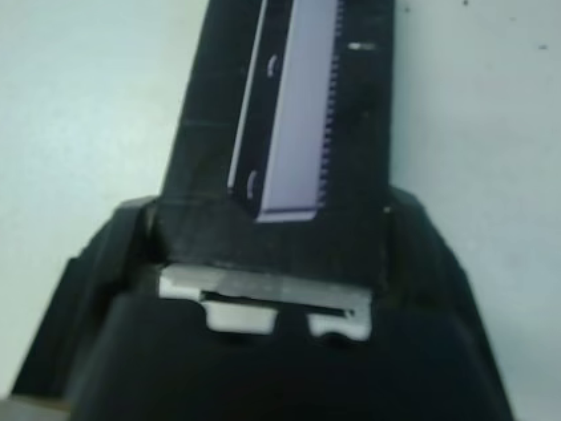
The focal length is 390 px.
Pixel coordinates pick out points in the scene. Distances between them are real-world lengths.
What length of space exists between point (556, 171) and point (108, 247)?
156 mm

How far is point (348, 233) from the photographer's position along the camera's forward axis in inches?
3.68

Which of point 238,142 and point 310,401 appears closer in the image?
point 310,401

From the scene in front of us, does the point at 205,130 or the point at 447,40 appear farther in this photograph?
the point at 447,40

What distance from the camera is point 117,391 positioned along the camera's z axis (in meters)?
0.045

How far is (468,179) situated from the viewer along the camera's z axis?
15.2 cm

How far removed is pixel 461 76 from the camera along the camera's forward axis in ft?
0.509

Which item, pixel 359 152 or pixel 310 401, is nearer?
pixel 310 401

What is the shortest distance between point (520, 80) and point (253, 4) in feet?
0.340

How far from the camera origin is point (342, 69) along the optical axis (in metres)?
0.113

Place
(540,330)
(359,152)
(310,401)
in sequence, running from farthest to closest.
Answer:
(540,330) > (359,152) > (310,401)

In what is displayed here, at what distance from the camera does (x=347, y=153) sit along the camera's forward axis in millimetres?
102

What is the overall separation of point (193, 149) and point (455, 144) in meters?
0.102

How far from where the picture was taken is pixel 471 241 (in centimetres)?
15.0

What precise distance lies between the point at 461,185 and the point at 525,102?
0.039 meters

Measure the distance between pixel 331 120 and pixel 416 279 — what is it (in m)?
0.049

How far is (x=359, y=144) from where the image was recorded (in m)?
0.104

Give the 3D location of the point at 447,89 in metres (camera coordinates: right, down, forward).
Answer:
(0.063, -0.046, 0.155)

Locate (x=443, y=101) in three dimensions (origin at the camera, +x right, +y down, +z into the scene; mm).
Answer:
(62, -41, 155)

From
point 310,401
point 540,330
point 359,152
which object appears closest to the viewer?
point 310,401

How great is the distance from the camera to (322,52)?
0.116m

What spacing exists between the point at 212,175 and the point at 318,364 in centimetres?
6.2

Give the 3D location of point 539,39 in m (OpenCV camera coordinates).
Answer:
(0.097, -0.064, 0.154)
